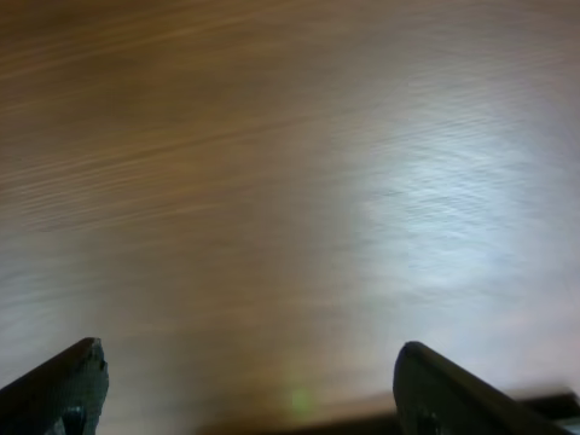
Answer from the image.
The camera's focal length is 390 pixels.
Out of the point at <302, 52> and the point at <366, 261>, the one further from the camera is the point at <366, 261>.
Looking through the camera, the point at <352, 17> is about 15.8cm away.
The z-distance from the camera to the point at <82, 416> is 7.9cm.
The distance separating the point at <82, 416> and the point at <352, 17> is roughly 16.0cm.
